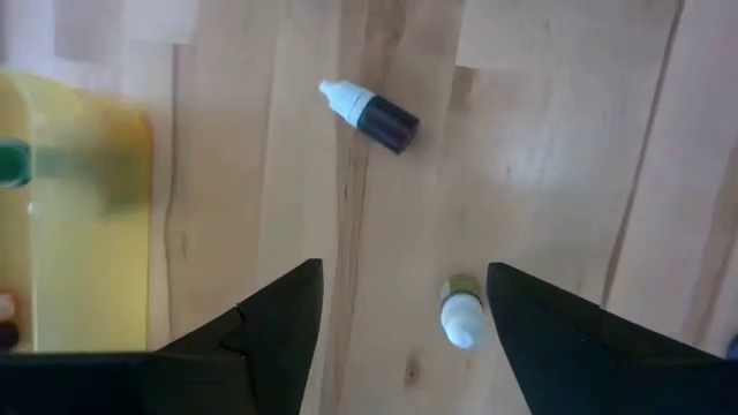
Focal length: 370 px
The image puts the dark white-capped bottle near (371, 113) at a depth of 16.5 centimetres.
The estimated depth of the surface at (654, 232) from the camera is 16.6 centimetres.
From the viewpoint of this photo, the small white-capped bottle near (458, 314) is 15.1 centimetres away.
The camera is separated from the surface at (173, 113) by 19.9 centimetres.
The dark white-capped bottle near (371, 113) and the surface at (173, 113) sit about 11.2 centimetres from each other.
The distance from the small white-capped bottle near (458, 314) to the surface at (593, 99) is 11.0 centimetres.
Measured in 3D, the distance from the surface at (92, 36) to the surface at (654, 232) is 30.0 centimetres.
